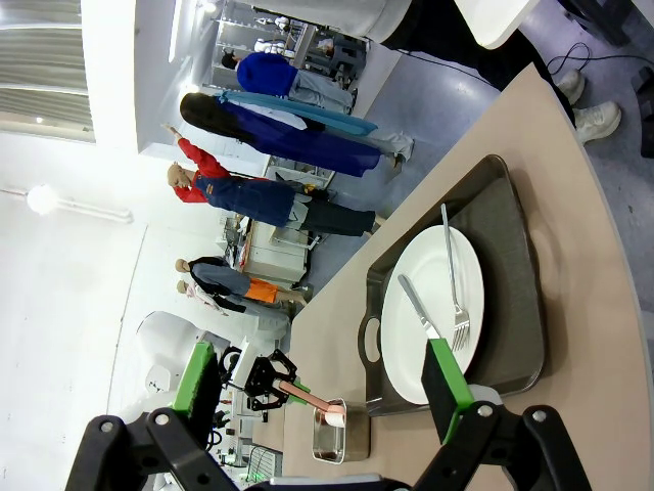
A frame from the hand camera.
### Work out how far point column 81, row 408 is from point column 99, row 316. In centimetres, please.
138.2 centimetres.

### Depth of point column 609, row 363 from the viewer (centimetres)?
24.8 centimetres.

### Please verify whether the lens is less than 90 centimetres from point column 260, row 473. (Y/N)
N.

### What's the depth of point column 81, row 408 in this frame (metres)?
3.937 metres.

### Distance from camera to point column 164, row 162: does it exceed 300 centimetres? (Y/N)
Y.

